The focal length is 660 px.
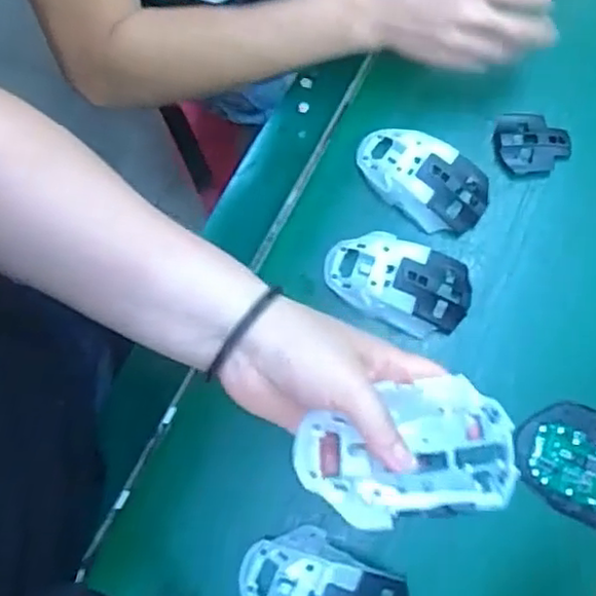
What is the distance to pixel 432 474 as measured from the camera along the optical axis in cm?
38.6

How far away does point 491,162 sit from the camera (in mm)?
545

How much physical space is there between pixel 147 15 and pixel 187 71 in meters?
0.051

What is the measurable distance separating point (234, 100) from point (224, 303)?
48.1 cm

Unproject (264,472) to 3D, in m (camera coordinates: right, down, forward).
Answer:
(-0.020, 0.134, 0.592)

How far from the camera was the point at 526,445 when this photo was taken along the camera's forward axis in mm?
508

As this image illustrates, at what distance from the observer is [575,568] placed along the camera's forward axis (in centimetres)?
49.5

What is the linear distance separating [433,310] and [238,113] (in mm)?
414

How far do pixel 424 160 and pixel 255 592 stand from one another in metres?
0.328

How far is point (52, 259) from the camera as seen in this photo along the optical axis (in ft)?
1.184

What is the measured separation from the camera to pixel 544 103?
21.27 inches

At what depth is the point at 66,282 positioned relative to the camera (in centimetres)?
36.5

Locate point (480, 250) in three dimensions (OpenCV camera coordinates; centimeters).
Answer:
(15.4, -4.1, 54.4)

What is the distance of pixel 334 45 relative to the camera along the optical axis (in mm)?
488

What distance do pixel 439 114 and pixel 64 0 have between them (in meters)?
0.308

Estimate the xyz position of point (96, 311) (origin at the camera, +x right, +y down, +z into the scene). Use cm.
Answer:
(-9.8, 0.2, 36.8)

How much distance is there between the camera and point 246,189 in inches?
22.75

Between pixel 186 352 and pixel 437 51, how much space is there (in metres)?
0.286
